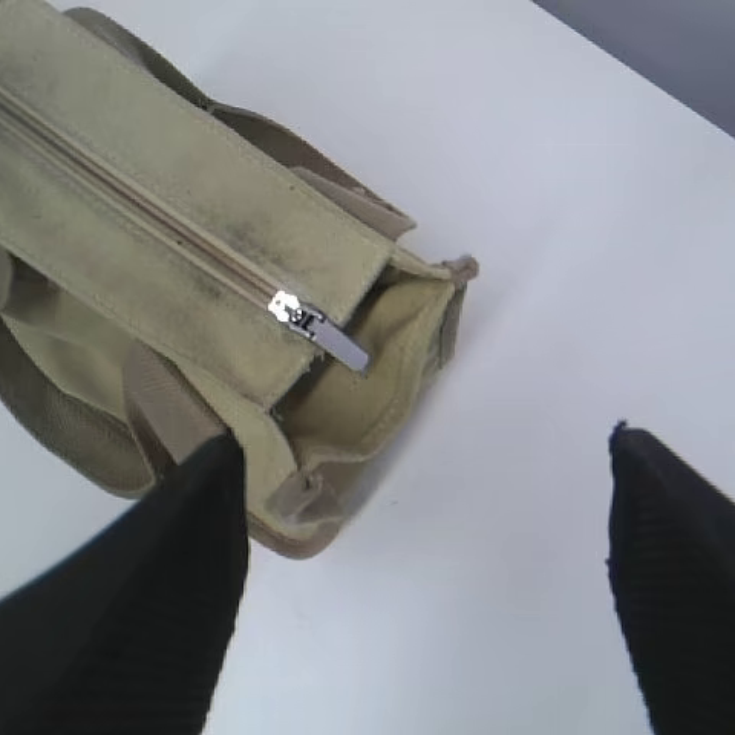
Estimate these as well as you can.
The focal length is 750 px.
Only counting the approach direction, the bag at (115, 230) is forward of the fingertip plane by 0.17 metres.
